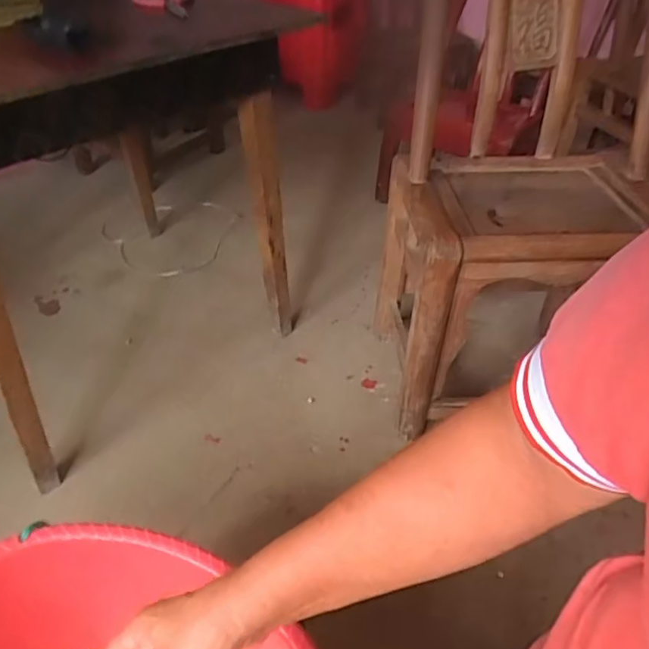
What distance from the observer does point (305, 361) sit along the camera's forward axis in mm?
1245

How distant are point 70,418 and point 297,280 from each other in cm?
81.8

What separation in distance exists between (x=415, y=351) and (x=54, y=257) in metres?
1.066

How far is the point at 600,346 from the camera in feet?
0.919

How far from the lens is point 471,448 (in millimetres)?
367

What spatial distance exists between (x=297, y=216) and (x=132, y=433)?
83.6 cm

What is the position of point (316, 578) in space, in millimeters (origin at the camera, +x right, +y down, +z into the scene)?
(-5, 164, 369)

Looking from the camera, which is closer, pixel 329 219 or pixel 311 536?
pixel 311 536

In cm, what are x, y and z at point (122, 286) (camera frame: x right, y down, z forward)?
(-52.0, -9.7, 142.8)

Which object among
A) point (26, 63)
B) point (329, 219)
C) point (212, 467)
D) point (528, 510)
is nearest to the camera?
point (528, 510)

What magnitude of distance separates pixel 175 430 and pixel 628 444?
90.4 cm

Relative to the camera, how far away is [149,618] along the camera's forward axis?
38.0cm

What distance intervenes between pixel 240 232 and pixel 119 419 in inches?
27.30

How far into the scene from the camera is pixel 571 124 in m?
1.723

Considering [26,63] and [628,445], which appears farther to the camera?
[26,63]

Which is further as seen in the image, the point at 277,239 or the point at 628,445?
the point at 277,239

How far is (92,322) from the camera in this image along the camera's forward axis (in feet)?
4.205

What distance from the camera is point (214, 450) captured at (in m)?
1.044

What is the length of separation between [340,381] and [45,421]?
584mm

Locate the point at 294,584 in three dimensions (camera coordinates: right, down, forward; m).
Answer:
(-0.020, 0.168, 0.366)

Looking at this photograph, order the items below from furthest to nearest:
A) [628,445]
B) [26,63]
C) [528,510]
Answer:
1. [26,63]
2. [528,510]
3. [628,445]

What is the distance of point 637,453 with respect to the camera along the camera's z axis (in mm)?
269

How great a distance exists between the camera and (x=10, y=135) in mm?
661
